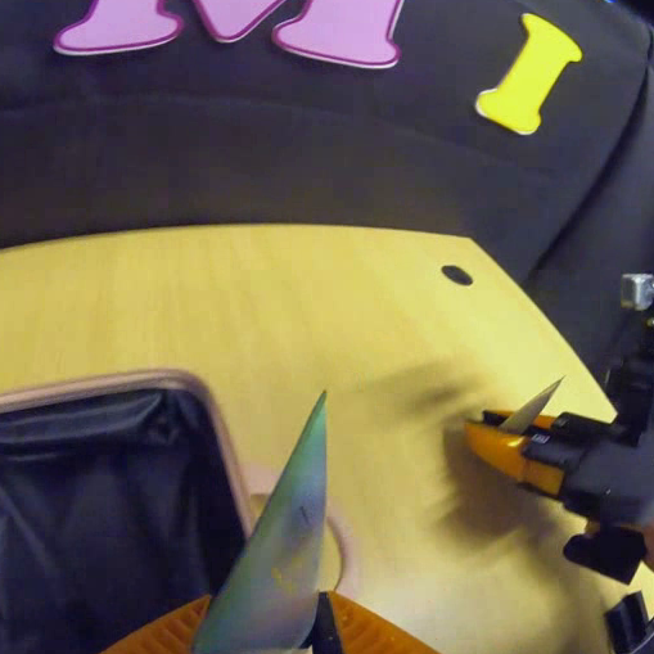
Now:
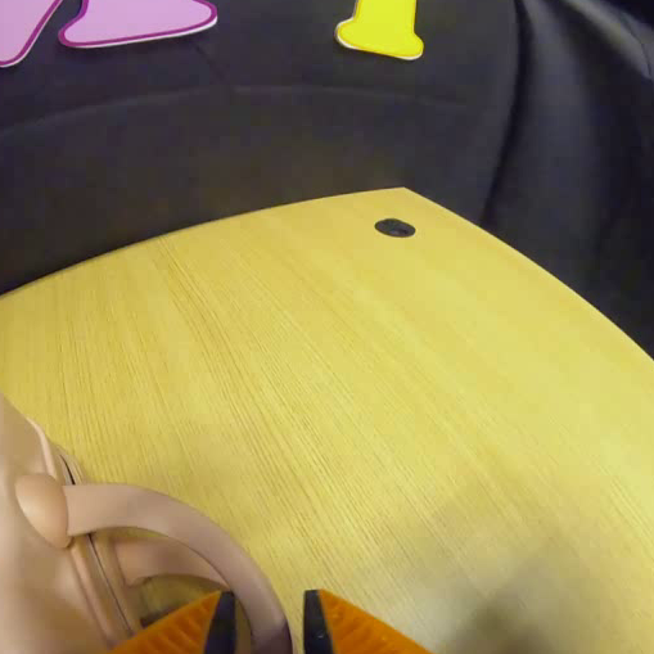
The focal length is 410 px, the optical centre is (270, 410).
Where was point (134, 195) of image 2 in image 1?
[256, 184]
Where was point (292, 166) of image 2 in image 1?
[390, 198]
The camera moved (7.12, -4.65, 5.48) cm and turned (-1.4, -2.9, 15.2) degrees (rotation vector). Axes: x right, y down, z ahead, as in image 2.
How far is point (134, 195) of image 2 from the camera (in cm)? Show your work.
Same point in image 1: (256, 184)
Lens distortion: too large to triangulate
Depth ≈ 38.2 cm
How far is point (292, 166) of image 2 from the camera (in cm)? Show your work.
Same point in image 1: (390, 198)
Lens distortion: too large to triangulate
Depth ≈ 43.0 cm
